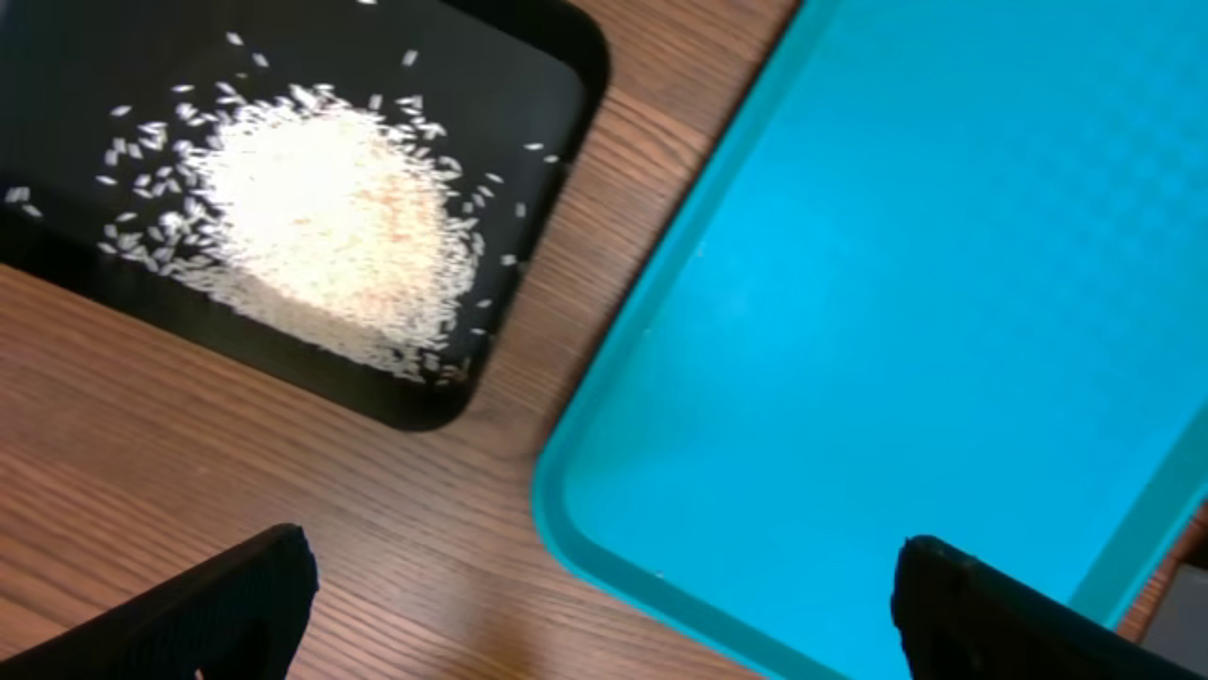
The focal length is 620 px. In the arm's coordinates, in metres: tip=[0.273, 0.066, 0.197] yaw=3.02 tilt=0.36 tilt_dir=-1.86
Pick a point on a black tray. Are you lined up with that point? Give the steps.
Black tray: at (510, 68)
Spot straight below the gripper: (577, 366)
Error right in the picture ≈ -0.031 m
Error up in the picture ≈ 0.137 m
Picture right, in the arm's axes = (cos(yaw), sin(yaw)) = (cos(3.02), sin(3.02)) = (-0.993, 0.121)
Picture up, in the arm's axes = (-sin(yaw), cos(yaw)) = (-0.121, -0.993)
Move = error right * picture right + error up * picture up = -0.031 * (-0.993, 0.121) + 0.137 * (-0.121, -0.993) = (0.014, -0.140) m
Goal = tip + move = (0.273, 0.066) + (0.014, -0.140) = (0.287, -0.074) m
Distance to move = sqrt(0.014^2 + (-0.140)^2) = 0.141 m
Lined up (within 0.02 m)? 0.141 >= 0.02, so no
